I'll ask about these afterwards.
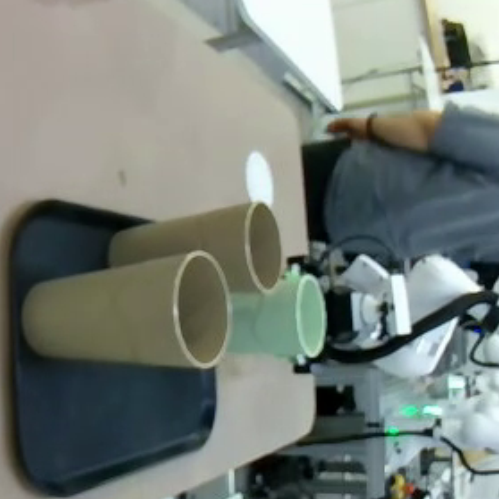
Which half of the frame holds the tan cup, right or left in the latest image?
left
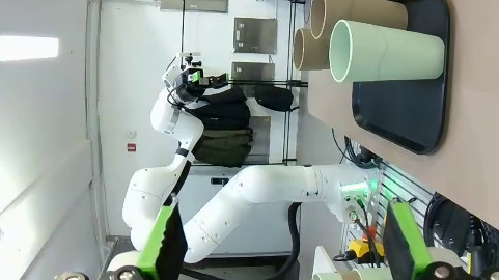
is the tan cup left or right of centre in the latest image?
right
